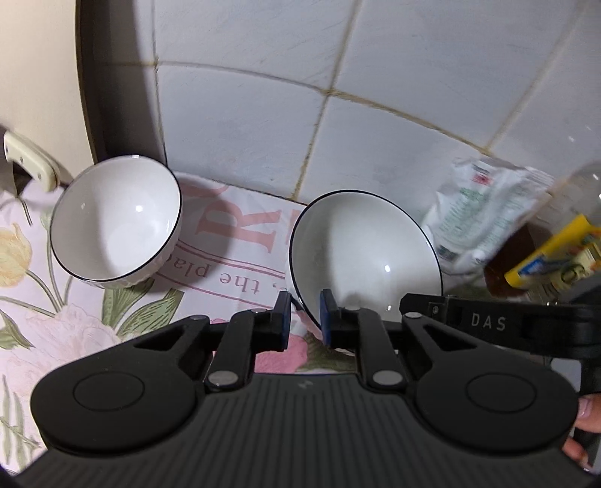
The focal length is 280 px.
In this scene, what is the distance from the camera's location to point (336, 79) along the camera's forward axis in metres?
0.188

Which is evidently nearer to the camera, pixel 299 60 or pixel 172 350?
pixel 172 350

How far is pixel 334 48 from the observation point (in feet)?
0.549

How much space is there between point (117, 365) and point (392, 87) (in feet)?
0.740

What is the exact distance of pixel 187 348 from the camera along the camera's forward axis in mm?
72

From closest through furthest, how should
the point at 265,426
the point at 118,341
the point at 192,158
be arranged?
the point at 265,426, the point at 118,341, the point at 192,158

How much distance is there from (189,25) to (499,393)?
0.854 ft

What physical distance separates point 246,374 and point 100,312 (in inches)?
8.14

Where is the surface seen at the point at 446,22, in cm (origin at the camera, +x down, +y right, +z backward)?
(-14.1, 9.7, -13.1)

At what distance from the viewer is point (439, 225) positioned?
23.8 centimetres

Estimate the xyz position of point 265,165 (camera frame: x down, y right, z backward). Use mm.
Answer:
(-65, -37, -270)

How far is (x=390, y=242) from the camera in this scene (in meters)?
0.214

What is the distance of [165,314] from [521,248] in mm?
372

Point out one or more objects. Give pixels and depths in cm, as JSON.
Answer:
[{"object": "bowl", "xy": [363, 259], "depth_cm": 21.8}]

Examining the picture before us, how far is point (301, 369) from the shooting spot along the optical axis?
206 millimetres

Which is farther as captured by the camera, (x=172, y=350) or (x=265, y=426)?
(x=172, y=350)

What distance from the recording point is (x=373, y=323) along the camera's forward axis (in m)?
0.095

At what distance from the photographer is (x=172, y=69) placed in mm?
190
